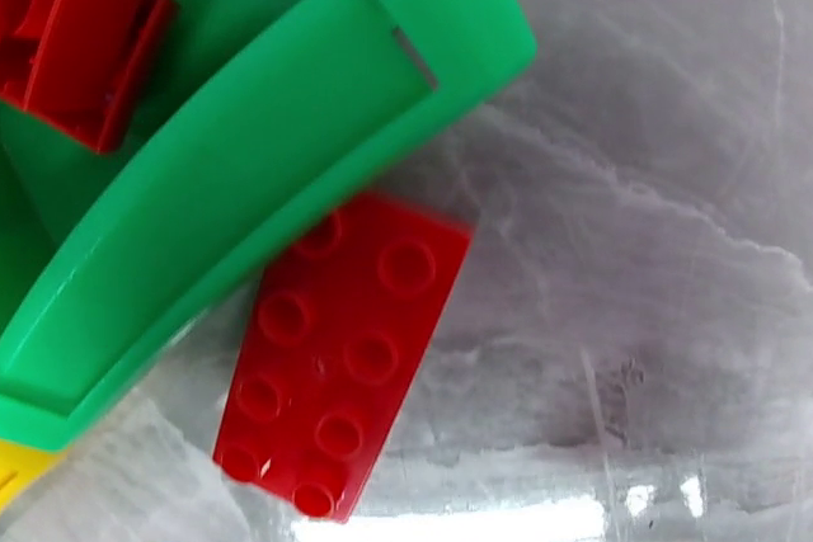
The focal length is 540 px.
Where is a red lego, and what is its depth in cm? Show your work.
Pixel: (349, 302)
Edge pixels: (254, 316), (411, 382)
Apparent size = √((411 − 254)² + (382 − 316)²) = 170 px
True size ≈ 2.9 cm
Distance = focal length × true size / apparent size = 540 × 2.9 / 170 = 9.2 cm
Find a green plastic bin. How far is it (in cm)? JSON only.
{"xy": [26, 268], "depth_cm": 10.8}
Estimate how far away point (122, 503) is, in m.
0.145
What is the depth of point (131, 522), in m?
0.147
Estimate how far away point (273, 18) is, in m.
0.097
